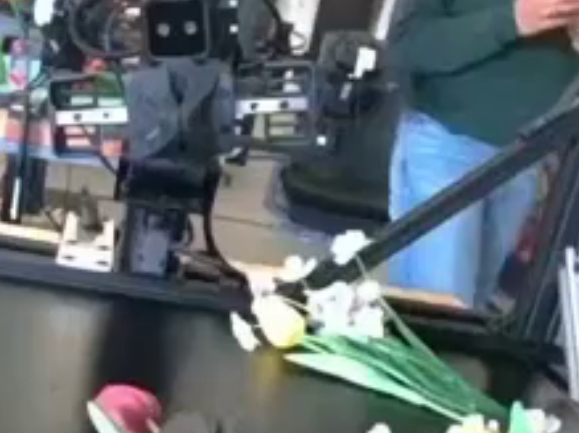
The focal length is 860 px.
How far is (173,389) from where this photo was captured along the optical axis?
1.908 ft

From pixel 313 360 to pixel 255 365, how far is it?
0.048 meters

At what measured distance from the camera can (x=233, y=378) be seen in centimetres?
62.2

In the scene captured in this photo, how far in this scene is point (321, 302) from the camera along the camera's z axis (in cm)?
73.1

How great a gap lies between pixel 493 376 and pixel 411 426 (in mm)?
168

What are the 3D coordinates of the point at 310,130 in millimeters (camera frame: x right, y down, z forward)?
(12, -58, 617)

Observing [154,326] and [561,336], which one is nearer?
[154,326]

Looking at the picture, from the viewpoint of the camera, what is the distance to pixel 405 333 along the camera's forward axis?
29.12 inches

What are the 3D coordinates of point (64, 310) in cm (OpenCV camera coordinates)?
(-18.5, 7.7, 68.4)

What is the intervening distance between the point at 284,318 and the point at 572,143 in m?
0.297

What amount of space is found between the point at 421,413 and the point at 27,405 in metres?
0.291

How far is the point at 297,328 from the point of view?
70.5 centimetres

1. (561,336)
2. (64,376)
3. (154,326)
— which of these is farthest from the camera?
(561,336)

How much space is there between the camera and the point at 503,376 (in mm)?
765

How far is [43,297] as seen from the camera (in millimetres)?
701

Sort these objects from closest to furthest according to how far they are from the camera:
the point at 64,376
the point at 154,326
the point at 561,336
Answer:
1. the point at 64,376
2. the point at 154,326
3. the point at 561,336

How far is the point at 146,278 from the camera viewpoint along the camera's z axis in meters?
0.762

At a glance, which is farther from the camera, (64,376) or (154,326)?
(154,326)

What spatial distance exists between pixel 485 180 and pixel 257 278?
0.708 feet

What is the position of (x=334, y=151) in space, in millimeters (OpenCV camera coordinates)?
(99, -152, 2157)

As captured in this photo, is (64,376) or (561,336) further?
(561,336)

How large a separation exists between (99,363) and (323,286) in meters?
0.245

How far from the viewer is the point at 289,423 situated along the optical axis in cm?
57.3
